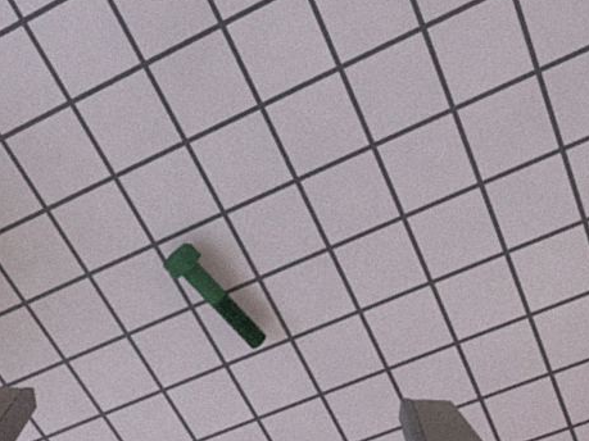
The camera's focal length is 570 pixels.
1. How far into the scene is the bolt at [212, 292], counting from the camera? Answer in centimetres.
The camera is 13.2 cm from the bolt at [212, 292].
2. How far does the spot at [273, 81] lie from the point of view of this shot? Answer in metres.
Around 0.122 m.
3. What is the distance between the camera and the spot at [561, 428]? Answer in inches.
The camera is 6.1 in from the spot at [561, 428].
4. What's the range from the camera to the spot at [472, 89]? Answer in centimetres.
Looks like 12.4 cm.
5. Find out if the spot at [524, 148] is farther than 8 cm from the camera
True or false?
true
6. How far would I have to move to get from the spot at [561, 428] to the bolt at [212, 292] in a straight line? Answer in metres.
Somewhere around 0.100 m.
